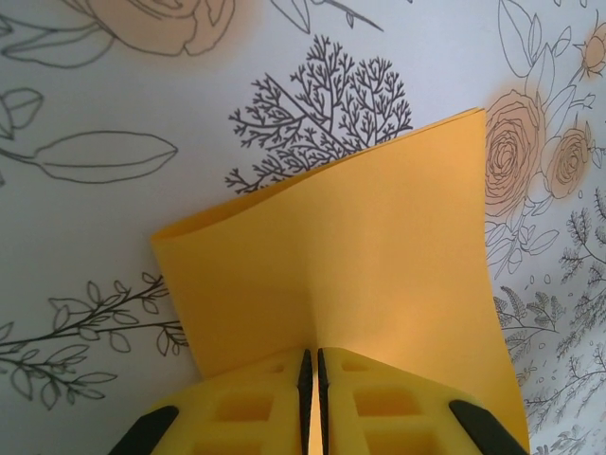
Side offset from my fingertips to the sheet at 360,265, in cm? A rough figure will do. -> 1cm to the right, roughly.
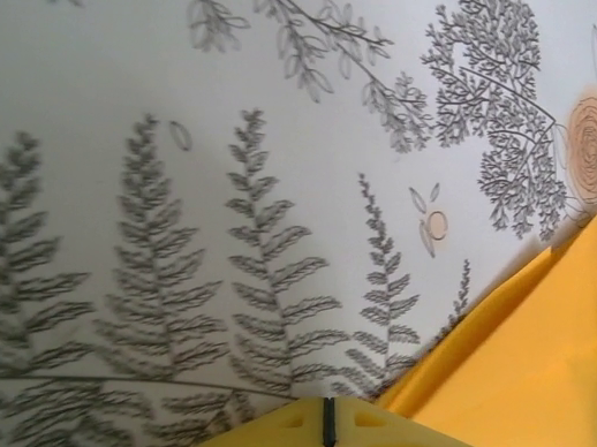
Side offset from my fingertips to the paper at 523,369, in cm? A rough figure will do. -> 6cm to the right, roughly.
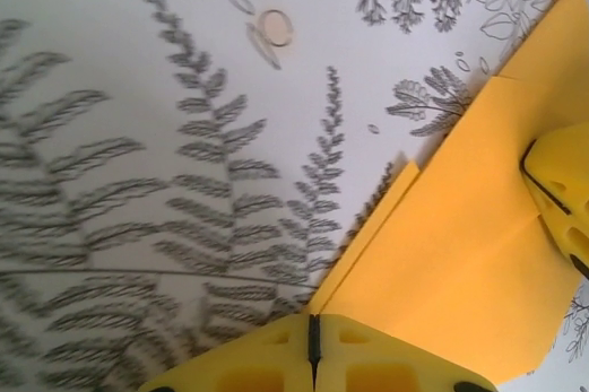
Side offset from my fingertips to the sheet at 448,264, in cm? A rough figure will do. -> 4cm to the right, roughly.
